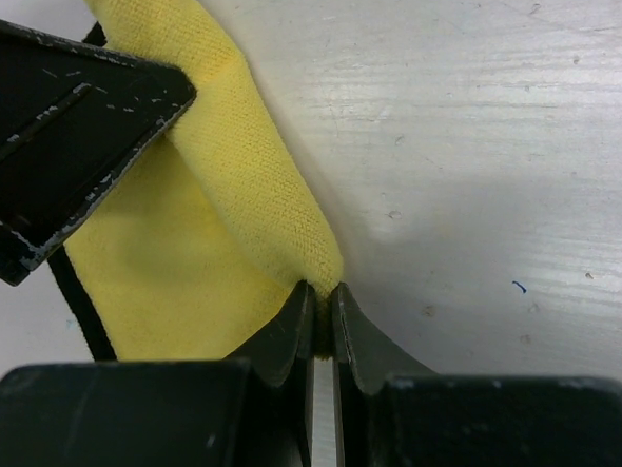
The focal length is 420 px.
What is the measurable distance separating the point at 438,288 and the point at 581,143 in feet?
0.203

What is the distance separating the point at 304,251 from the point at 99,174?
6.5 centimetres

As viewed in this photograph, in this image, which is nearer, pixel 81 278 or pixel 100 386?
pixel 100 386

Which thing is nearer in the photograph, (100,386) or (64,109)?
(100,386)

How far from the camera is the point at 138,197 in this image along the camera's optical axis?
173 mm

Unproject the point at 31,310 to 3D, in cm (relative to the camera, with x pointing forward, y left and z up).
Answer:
(23.6, 15.7, -4.3)

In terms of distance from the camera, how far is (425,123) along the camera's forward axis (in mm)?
135

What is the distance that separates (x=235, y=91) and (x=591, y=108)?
0.112 m

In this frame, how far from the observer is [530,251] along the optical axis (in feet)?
0.417

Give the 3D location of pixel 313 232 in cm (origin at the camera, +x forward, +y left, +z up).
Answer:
(13.9, -0.1, 0.0)

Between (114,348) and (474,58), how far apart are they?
189mm

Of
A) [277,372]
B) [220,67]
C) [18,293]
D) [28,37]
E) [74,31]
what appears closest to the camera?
[277,372]

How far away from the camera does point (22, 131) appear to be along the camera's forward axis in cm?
10.7

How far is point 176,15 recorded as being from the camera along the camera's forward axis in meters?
0.144

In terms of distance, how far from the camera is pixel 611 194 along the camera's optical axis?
0.116 m

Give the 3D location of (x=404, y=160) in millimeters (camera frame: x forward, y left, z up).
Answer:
(139, -31, 24)

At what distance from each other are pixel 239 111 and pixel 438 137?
0.068 m

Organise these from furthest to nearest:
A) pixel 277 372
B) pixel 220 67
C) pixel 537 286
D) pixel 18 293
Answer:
1. pixel 18 293
2. pixel 220 67
3. pixel 537 286
4. pixel 277 372

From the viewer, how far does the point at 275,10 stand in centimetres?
15.0

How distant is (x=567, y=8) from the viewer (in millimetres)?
114

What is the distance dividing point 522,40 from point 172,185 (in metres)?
0.132

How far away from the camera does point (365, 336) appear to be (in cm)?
9.4

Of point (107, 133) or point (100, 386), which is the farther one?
point (107, 133)
